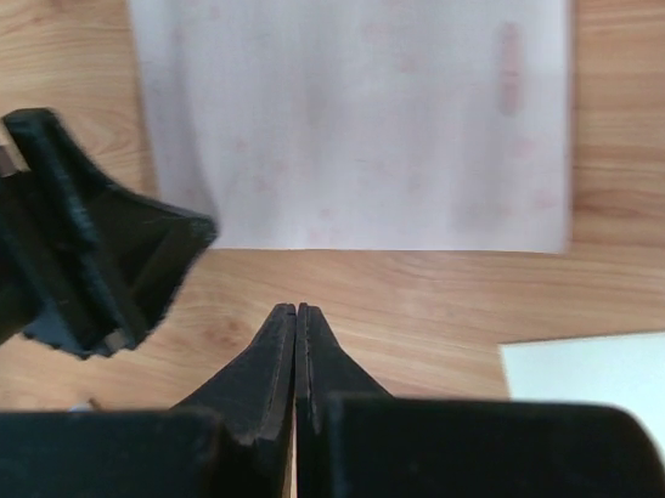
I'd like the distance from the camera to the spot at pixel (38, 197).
Approximately 0.182 meters
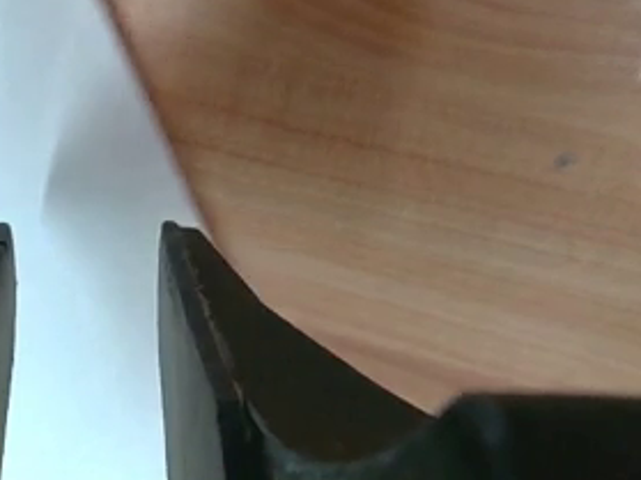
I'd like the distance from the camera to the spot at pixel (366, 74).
Approximately 0.149 meters
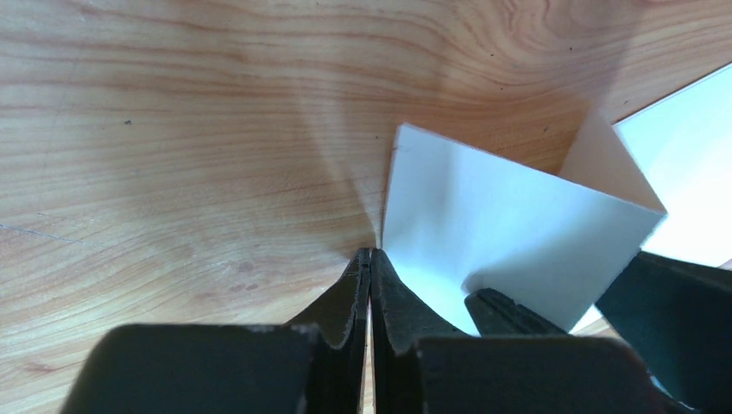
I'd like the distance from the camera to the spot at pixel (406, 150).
Approximately 0.121 meters
